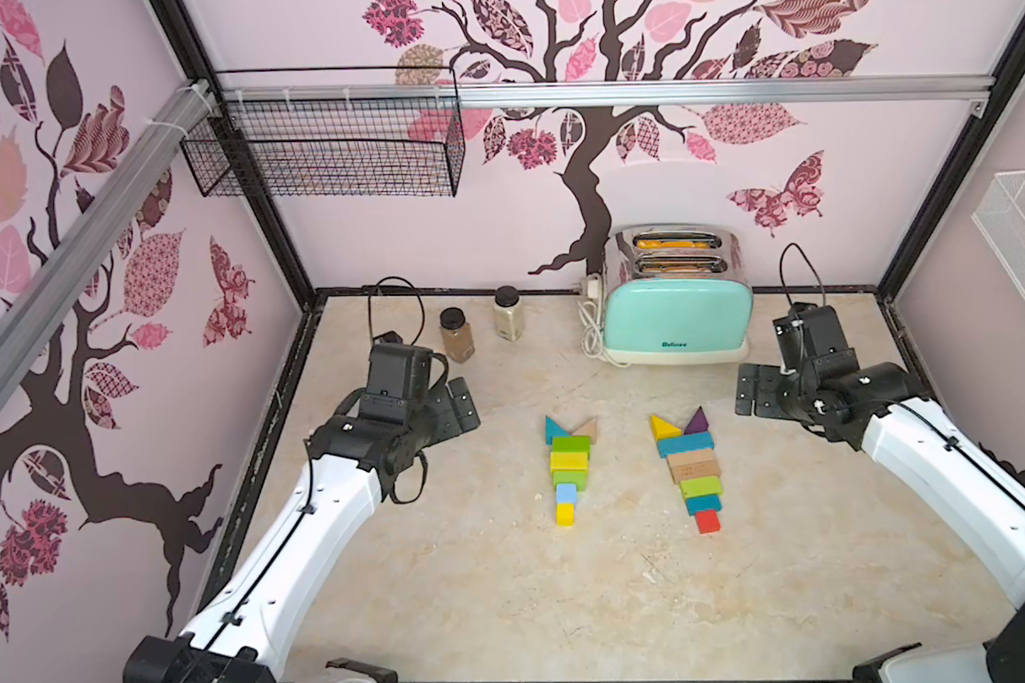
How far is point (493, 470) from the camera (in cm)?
99.2
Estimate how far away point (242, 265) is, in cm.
105.2
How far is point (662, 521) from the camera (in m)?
0.934
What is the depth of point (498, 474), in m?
0.985
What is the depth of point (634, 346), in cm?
108.5
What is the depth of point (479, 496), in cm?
96.2
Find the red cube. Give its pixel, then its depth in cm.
(708, 521), 92.7 cm
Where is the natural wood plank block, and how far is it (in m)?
(682, 467), 0.975 m
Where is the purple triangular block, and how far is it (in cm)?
(697, 424), 101.1 cm
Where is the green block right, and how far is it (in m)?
(689, 486), 0.960 m
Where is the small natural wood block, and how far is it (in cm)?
(589, 428), 102.0 cm
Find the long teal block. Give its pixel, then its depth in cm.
(704, 441), 101.6 cm
